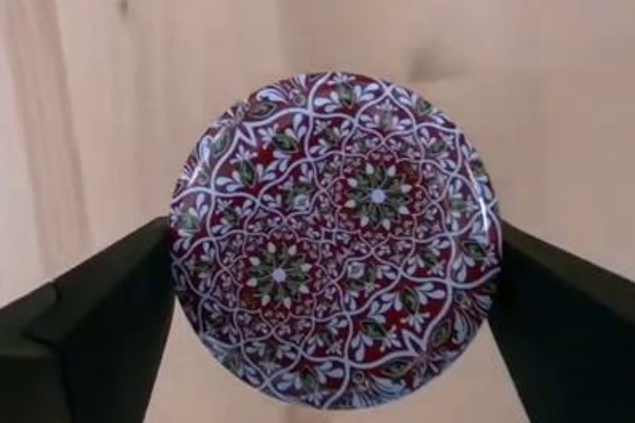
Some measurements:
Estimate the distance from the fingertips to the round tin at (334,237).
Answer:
about 1.8 cm
